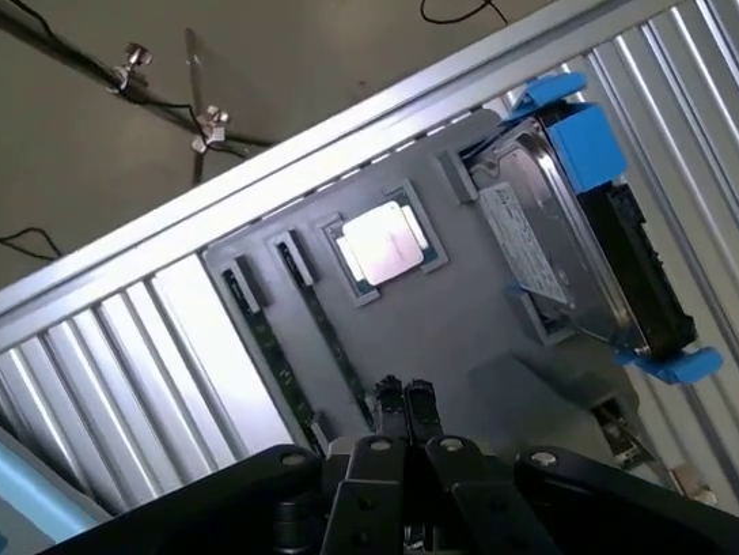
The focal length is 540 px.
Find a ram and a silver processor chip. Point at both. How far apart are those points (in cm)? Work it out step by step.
Ram: pixel (328, 328), depth ≈ 33.4 cm
Silver processor chip: pixel (382, 242), depth ≈ 32.1 cm
Offset across the image ≈ 6.3 cm
Depth offset = 33.4 − 32.1 = 1.3 cm
Distance = √(offset across the image² + depth offset²) = √(6.3² + 1.3²) = 6.4 cm
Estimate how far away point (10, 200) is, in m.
1.19
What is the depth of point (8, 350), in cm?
34.6
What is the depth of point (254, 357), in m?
0.34
